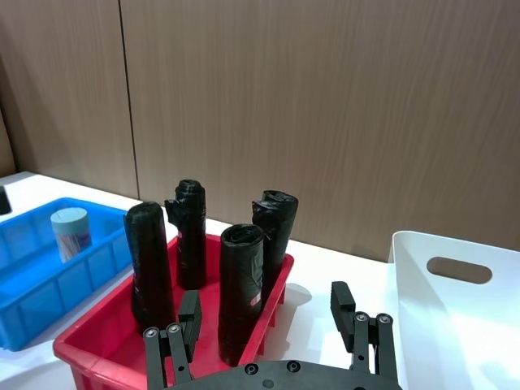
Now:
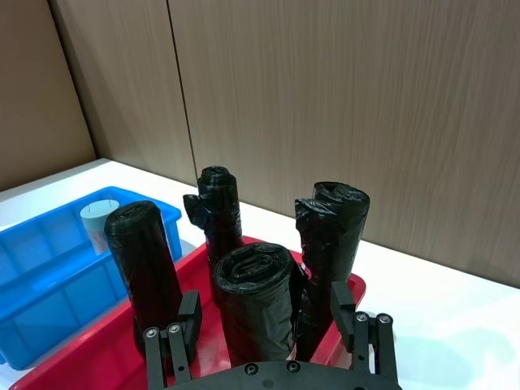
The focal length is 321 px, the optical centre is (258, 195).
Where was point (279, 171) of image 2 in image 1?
[217, 186]
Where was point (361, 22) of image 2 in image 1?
[284, 83]
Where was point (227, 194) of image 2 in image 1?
[199, 199]
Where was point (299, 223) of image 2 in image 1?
[254, 216]
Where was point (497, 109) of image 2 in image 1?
[365, 148]
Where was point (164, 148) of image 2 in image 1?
[104, 164]
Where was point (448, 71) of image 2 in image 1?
[338, 122]
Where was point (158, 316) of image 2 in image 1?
[156, 286]
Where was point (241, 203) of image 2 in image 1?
hidden
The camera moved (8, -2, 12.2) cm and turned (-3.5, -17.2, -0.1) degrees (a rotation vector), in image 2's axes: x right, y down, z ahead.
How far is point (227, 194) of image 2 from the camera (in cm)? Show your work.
Match in image 1: (199, 199)
Lens distortion: small
Without the rotation = (199, 199) rotated by (3.5, 17.2, 0.1) degrees = (296, 179)
Disparity in x = 296 - 227 = 69 px
Pixels from centre = 296 - 258 = 38 px
Depth = (focal length · move right - pixels from centre · move ahead) / disparity = (321 · 8 - 38 · 12.2) / 69 = (2568 - 463.6) / 69 = 2104.4 / 69 = 30.5 cm
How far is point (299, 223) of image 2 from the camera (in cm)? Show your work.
Match in image 1: (254, 216)
Lens distortion: small
Without the rotation = (254, 216) rotated by (3.5, 17.2, 0.1) degrees = (353, 197)
Disparity in x = 353 - 299 = 54 px
Pixels from centre = 353 - 258 = 95 px
Depth = (focal length · move right - pixels from centre · move ahead) / disparity = (321 · 8 - 95 · 12.2) / 54 = (2568 - 1159) / 54 = 1409 / 54 = 26.1 cm
